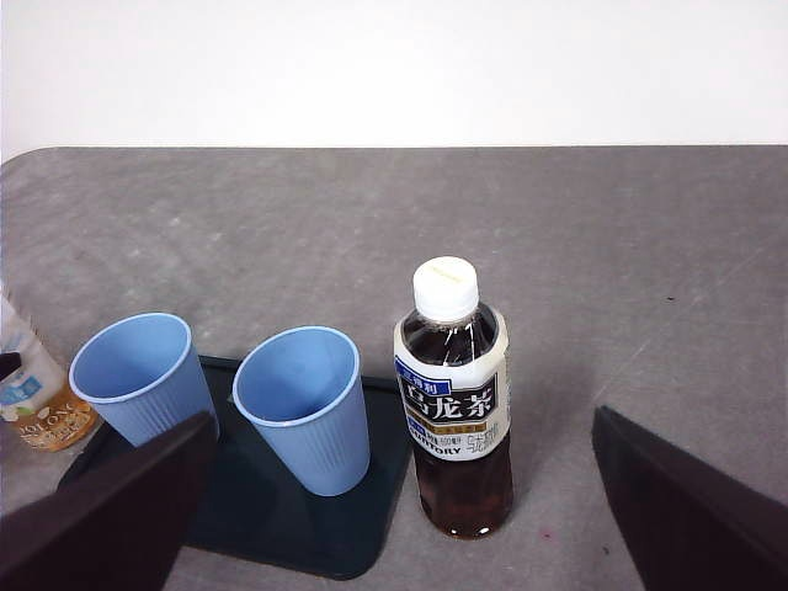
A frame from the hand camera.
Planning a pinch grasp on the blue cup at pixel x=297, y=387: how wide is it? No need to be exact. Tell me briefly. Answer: 76 mm
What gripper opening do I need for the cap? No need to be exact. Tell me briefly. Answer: Best guess: 30 mm.
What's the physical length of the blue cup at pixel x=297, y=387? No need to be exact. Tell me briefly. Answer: Somewhere around 118 mm.
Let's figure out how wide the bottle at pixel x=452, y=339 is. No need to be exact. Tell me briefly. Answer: 56 mm wide.
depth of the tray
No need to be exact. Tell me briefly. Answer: The camera is 403 mm from the tray.
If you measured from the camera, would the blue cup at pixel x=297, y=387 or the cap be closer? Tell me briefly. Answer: Pretty sure it's the cap.
